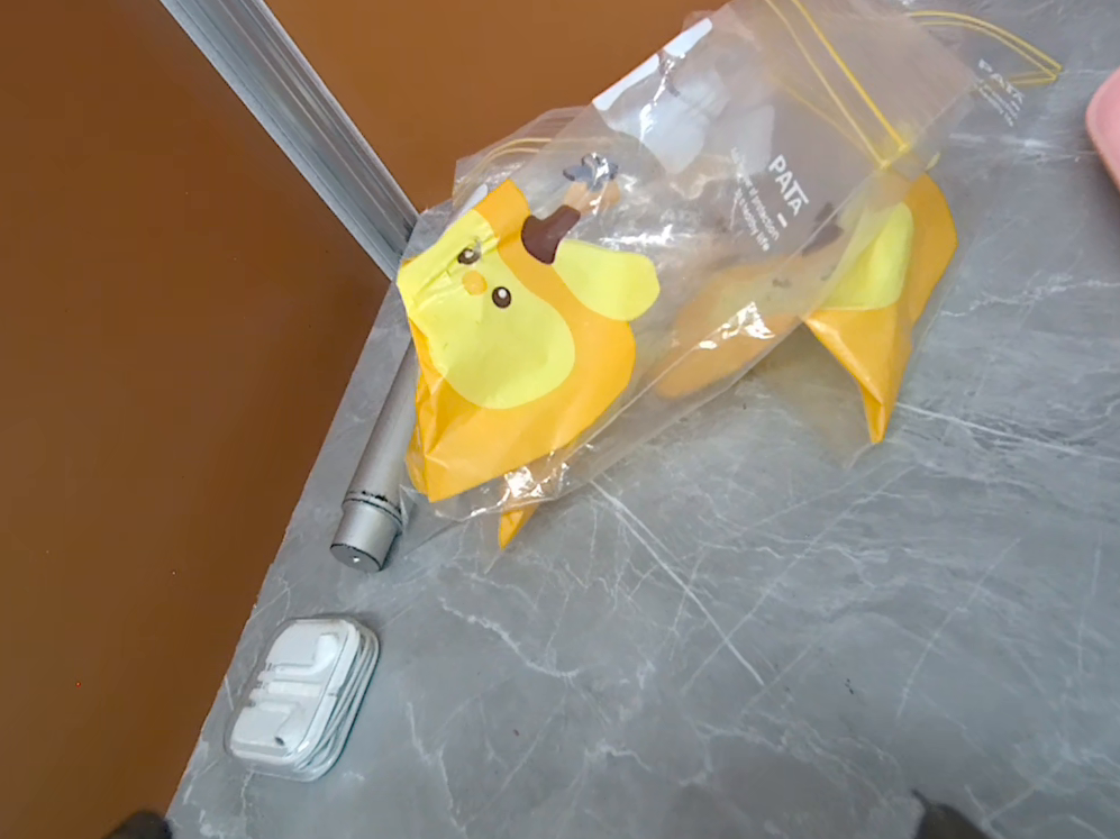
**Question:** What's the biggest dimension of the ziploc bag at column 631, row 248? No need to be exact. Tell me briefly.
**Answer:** 18 centimetres end to end.

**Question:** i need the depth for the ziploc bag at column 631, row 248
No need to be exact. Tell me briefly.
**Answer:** Looks like 27 centimetres.

